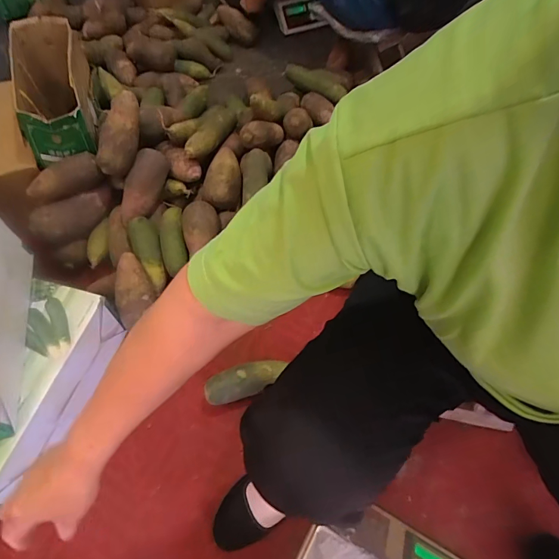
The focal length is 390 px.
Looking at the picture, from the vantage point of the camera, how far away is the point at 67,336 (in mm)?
670

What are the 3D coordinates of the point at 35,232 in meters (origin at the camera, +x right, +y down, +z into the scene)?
(-0.520, -0.100, 0.821)

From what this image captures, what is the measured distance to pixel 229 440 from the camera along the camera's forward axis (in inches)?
28.12

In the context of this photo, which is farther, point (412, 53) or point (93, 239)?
point (93, 239)

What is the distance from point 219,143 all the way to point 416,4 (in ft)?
2.106

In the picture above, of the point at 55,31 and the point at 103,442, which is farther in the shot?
the point at 55,31

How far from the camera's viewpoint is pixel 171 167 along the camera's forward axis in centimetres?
90.1

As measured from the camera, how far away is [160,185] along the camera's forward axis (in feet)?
2.793

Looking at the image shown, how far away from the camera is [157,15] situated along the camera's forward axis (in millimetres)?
1267

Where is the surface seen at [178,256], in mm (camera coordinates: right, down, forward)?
(-228, -52, 869)

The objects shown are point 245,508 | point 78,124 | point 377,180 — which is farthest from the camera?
point 78,124

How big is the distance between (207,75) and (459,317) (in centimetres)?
123.8

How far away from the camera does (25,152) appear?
83.1cm

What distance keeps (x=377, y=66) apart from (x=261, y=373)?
3.152 ft

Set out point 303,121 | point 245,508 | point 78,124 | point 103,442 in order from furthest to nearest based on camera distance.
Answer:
point 303,121
point 78,124
point 245,508
point 103,442

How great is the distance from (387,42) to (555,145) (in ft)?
3.510

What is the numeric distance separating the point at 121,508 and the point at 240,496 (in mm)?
203

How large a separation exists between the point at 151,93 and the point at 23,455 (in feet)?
2.989

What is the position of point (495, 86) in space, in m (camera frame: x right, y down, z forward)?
(0.094, -0.084, 0.168)

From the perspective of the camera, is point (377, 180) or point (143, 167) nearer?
point (377, 180)

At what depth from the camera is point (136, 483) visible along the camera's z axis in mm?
666

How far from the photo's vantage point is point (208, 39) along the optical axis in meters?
1.256

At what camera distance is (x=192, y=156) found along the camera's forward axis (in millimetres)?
862
